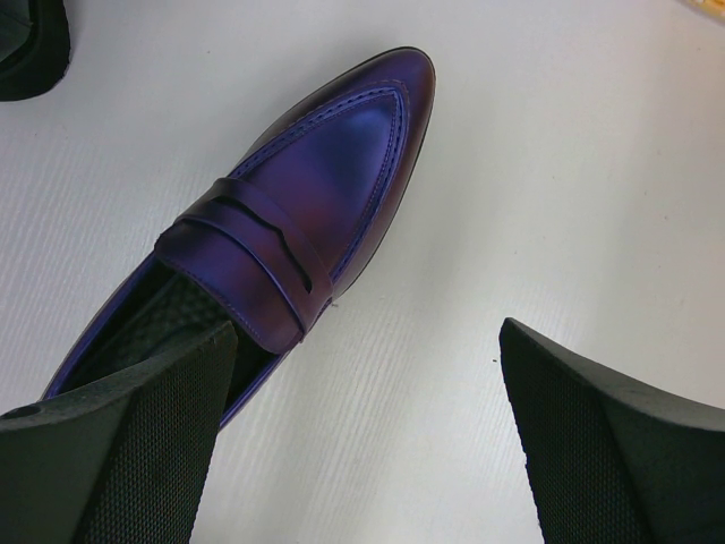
Tell me if point x=111, y=448 is nearer to the camera than 100 mm. Answer: yes
Tell me whether point x=50, y=147 is closer to the camera than point x=636, y=372. Answer: yes
Is it more than 200 mm from the camera to point x=512, y=189? Answer: yes
What's the depth to point x=691, y=319? Answer: 374 mm
Point x=315, y=328 from point x=512, y=189, distance? Answer: 174 mm
What depth would a depth sensor at the camera report for point x=559, y=291? Answer: 341 mm
